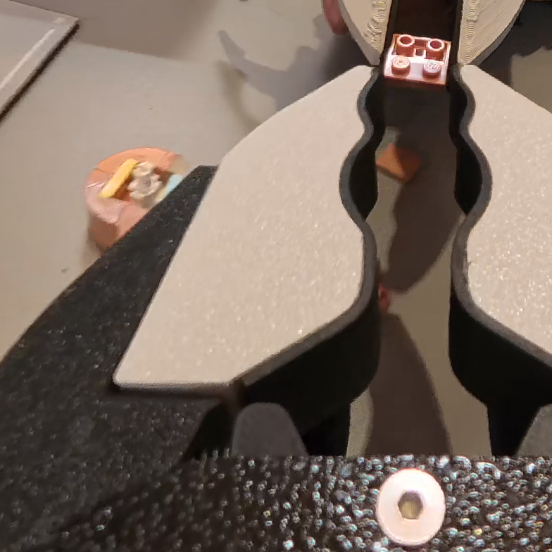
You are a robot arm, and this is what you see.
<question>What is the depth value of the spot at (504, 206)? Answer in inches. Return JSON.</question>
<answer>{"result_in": 3.2}</answer>
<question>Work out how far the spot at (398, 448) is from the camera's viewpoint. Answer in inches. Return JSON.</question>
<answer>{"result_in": 7.1}</answer>
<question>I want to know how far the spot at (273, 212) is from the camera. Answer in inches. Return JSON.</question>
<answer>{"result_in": 3.5}</answer>
